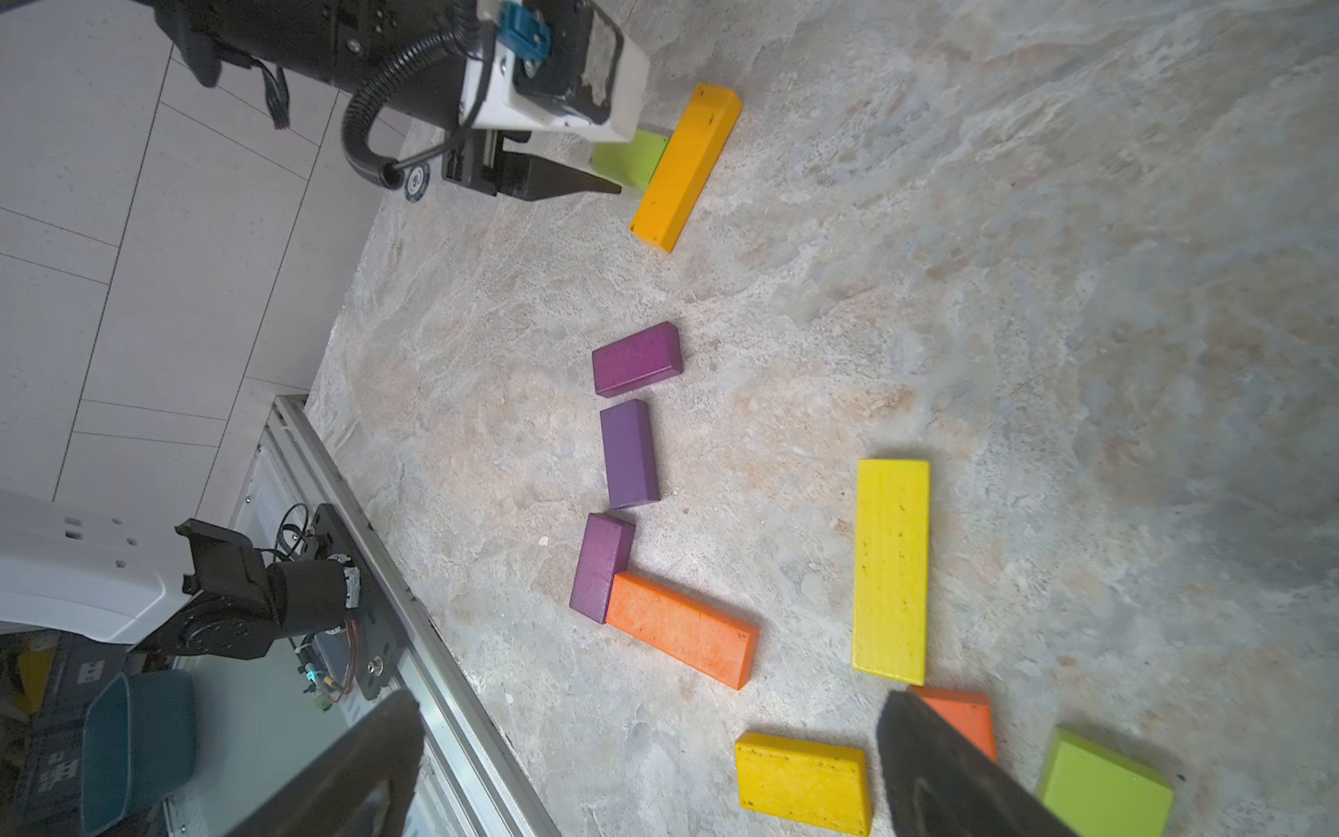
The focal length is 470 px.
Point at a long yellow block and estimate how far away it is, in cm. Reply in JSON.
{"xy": [890, 480], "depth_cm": 21.6}
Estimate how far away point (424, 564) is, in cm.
42.2
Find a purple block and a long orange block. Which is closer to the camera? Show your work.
Purple block: pixel (644, 358), depth ≈ 30.0 cm
Long orange block: pixel (681, 626), depth ≈ 26.4 cm
Comparison: 26.4 < 30.0
Closer to the camera: long orange block
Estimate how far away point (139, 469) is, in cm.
57.9
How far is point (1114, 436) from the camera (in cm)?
18.8
